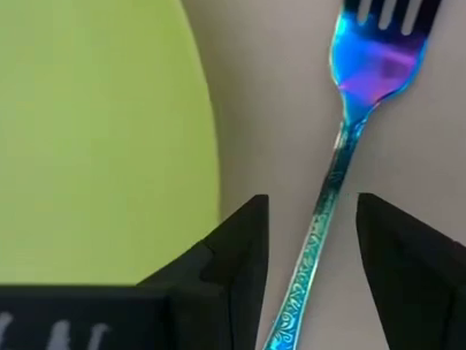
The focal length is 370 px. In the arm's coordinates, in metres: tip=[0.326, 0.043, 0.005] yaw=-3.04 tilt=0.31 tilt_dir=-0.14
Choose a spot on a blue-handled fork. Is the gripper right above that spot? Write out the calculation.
Blue-handled fork: at (349, 131)
Spot straight below the gripper: (312, 207)
Gap right in the image ≈ 0.009 m
Gap up in the image ≈ 0.022 m
Image right, in the arm's axes = (cos(yaw), sin(yaw)) = (cos(-3.04), sin(-3.04)) = (-0.995, -0.101)
Image up, in the arm's axes = (-sin(yaw), cos(yaw)) = (0.101, -0.995)
Move = gap right × image right + gap up × image up = 0.009 × (-0.995, -0.101) + 0.022 × (0.101, -0.995) = (-0.007, -0.023) m
Goal = tip + move = (0.326, 0.043) + (-0.007, -0.023) = (0.319, 0.020) m
Length of the move = √((-0.007)² + (-0.023)²) = 0.024 m
Lined up (within 0.02 m)? 0.024 ≥ 0.02, so no
